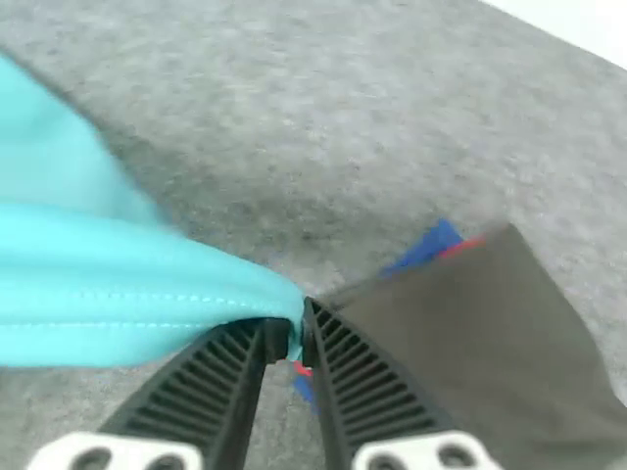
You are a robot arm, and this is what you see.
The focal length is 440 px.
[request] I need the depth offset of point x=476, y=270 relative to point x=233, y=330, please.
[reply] Point x=476, y=270 is farther by 17.6 centimeters.
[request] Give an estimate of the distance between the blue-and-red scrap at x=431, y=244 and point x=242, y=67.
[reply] Looks like 20.0 centimeters.
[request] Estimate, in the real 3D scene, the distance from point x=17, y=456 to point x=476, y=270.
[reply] 31.4 centimeters or so.
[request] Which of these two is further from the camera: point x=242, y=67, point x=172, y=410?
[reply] Point x=242, y=67, I'd say.
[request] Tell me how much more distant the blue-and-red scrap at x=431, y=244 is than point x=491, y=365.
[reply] About 6.2 centimeters.
